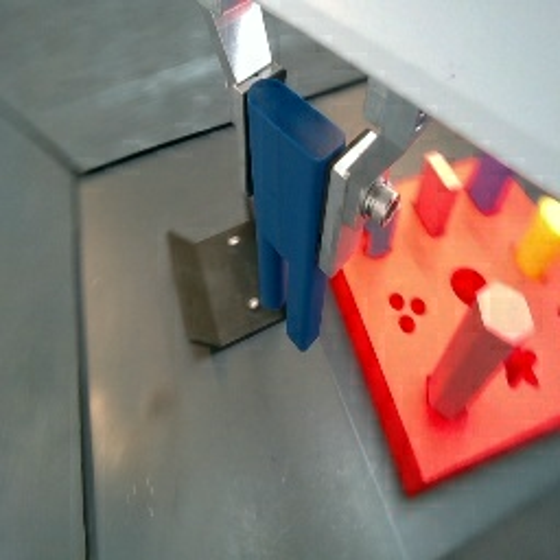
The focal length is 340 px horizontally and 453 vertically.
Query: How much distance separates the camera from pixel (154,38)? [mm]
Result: Estimated at 514 mm.
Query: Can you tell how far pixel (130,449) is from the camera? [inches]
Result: I'd estimate 13.0 in.
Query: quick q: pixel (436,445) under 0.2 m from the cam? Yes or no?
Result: No
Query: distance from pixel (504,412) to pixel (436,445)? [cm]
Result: I'd say 6.3 cm.
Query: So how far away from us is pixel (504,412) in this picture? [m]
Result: It's roughly 0.279 m from the lens.
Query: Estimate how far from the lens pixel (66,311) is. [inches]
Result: Depth: 15.2 in.
